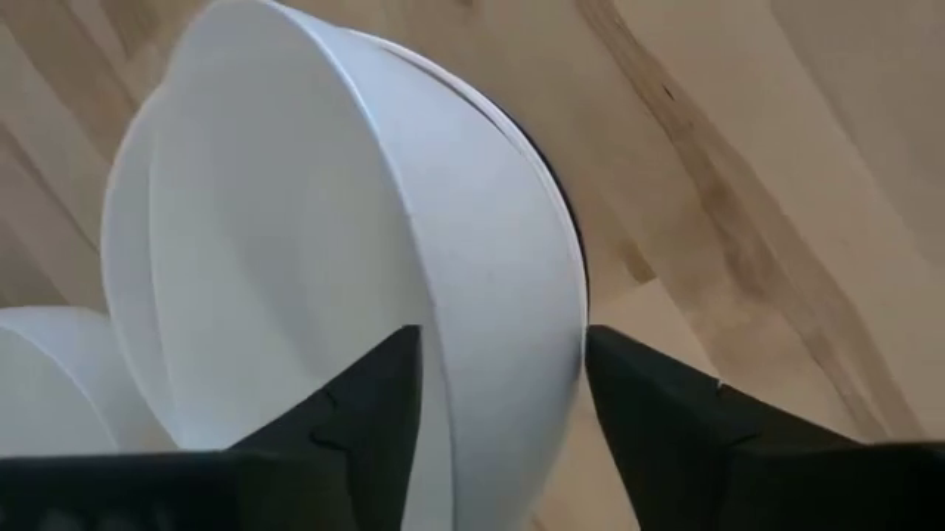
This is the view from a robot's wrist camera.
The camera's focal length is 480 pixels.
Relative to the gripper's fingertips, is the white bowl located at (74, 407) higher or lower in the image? lower
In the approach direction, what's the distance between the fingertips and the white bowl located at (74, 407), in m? 0.103
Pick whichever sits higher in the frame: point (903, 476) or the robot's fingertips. the robot's fingertips
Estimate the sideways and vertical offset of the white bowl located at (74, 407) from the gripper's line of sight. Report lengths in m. left: 0.210, down: 0.097
